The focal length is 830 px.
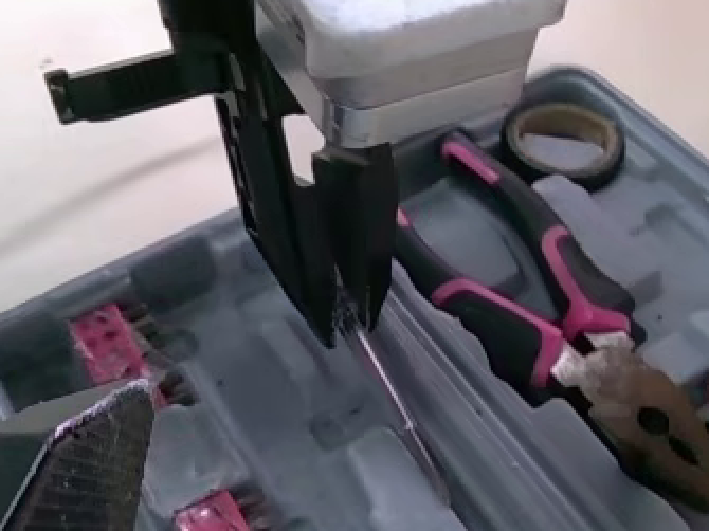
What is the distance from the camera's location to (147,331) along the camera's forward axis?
264mm

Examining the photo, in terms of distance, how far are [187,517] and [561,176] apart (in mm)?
175

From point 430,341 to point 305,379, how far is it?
40 mm

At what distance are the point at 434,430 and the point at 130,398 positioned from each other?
0.15 m

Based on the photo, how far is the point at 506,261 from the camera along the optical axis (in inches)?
10.95

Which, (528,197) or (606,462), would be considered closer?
(606,462)

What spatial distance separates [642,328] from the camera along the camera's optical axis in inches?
10.09

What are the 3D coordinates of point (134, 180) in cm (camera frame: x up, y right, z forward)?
(3.2, -8.6, 32.8)

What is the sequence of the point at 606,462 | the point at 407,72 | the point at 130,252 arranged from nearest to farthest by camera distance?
the point at 407,72, the point at 606,462, the point at 130,252

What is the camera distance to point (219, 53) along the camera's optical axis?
197 millimetres

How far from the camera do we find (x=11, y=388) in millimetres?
257

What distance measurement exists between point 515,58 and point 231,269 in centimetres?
16.5

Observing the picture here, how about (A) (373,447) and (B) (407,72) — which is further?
(A) (373,447)

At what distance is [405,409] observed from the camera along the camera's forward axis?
241mm

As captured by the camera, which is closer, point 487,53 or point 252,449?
point 487,53

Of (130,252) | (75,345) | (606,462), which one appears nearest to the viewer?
(606,462)

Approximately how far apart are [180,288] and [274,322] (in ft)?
0.12

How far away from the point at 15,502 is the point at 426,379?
7.16 inches

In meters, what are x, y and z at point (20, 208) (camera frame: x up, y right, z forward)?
(0.021, -0.129, 0.323)

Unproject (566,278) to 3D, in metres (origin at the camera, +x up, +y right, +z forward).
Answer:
(-0.004, 0.067, 0.263)

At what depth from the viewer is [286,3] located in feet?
0.43

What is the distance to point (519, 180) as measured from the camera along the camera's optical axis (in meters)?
0.29

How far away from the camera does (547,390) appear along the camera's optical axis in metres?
0.24
